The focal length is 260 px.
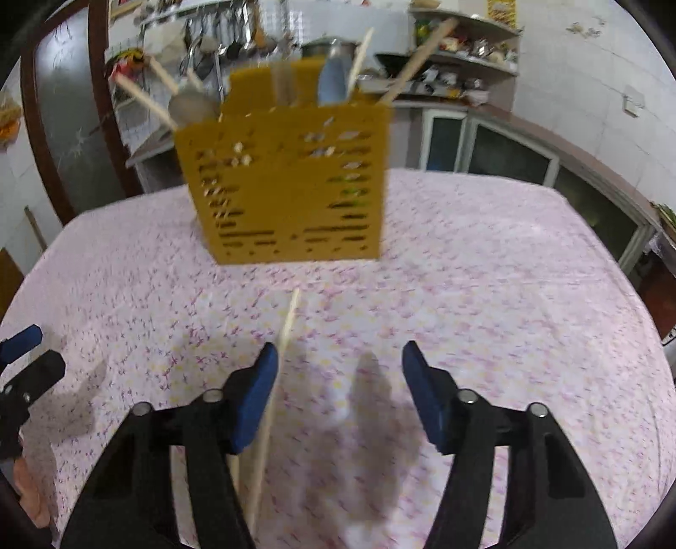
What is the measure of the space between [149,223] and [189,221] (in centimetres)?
7.7

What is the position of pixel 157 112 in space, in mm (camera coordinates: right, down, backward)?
(-118, -108, -112)

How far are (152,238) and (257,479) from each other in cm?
28.4

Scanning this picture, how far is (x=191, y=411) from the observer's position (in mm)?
63

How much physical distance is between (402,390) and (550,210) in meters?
0.353

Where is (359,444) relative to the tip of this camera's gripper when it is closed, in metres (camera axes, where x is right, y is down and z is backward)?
(0.010, 0.054, 0.010)

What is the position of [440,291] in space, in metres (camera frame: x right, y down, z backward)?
(0.079, 0.011, -0.192)

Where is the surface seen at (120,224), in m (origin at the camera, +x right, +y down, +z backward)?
(-0.340, -0.082, -0.292)

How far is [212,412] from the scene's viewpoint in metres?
0.065

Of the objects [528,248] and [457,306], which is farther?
[528,248]

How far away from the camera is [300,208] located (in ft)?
0.612

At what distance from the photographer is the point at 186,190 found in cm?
33.8

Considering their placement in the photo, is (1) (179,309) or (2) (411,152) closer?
(1) (179,309)

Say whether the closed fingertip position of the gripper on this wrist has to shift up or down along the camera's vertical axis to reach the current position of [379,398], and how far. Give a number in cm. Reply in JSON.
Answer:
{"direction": "down", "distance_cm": 3.4}

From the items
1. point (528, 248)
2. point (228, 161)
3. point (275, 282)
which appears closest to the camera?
point (228, 161)

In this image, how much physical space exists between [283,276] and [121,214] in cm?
35.7

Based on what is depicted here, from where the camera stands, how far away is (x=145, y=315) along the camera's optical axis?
17.9cm

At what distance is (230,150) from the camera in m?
0.149

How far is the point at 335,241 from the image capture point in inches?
8.20

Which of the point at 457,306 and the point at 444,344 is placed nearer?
the point at 444,344

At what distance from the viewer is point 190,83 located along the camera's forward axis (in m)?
0.153

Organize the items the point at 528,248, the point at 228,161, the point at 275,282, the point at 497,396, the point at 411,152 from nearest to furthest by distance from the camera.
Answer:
the point at 497,396 < the point at 228,161 < the point at 275,282 < the point at 528,248 < the point at 411,152

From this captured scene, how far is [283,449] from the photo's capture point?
0.387ft

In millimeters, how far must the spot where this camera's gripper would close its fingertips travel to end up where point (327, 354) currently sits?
35

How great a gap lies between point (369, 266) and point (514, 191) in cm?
29.5

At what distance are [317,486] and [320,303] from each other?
12.4 centimetres

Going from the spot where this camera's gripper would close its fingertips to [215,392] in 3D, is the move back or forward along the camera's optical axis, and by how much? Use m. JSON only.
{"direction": "back", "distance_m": 0.055}
